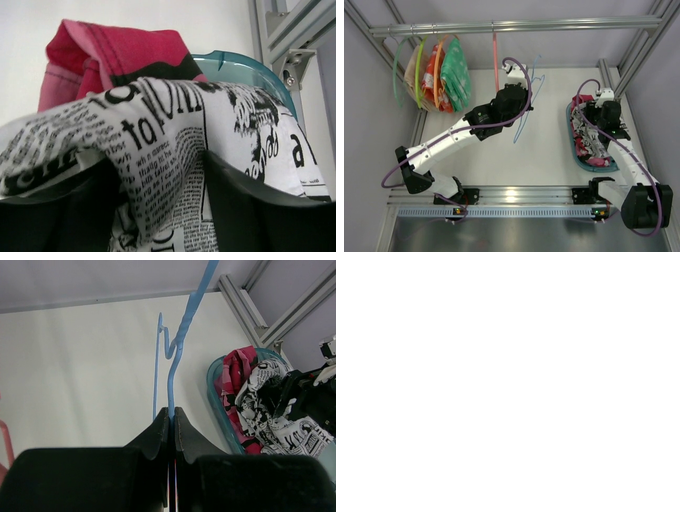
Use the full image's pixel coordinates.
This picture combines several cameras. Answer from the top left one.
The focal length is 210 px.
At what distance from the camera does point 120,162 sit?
0.09m

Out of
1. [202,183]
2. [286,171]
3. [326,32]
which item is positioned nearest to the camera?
[202,183]

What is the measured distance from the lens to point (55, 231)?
60mm

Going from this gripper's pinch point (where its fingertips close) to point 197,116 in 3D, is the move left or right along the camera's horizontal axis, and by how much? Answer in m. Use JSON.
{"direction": "right", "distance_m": 0.020}

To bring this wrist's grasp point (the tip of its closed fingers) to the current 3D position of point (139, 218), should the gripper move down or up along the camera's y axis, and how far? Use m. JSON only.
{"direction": "down", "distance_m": 0.027}

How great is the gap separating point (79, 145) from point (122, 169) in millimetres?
22

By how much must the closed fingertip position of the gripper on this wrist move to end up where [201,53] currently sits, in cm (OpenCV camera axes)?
(5.6, -13.6, 17.1)

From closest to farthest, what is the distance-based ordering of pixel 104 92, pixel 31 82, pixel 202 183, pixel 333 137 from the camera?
pixel 104 92, pixel 202 183, pixel 31 82, pixel 333 137

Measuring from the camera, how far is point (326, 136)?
1.020ft

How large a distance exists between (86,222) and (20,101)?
279 millimetres

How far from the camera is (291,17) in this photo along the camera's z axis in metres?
0.24

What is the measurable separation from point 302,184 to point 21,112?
349mm

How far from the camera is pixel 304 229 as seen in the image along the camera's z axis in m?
0.05

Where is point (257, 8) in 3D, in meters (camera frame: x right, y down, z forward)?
(0.139, -0.184, 0.314)

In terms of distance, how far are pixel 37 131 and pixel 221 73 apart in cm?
19.1

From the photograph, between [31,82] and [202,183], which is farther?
[31,82]

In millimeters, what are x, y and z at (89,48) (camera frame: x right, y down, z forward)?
(-49, -49, 126)

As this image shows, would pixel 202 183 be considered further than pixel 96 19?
No

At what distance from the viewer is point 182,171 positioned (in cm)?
11.7

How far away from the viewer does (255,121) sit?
150 mm

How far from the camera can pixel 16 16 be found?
1.025ft

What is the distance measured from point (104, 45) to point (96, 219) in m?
0.10

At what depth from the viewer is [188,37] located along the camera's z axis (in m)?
0.32

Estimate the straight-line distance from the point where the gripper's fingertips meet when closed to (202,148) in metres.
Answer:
0.03

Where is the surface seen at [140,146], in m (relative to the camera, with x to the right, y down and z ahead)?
(-0.013, 0.009, 0.099)

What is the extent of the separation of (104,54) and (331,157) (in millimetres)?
347

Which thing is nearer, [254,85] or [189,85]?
[189,85]
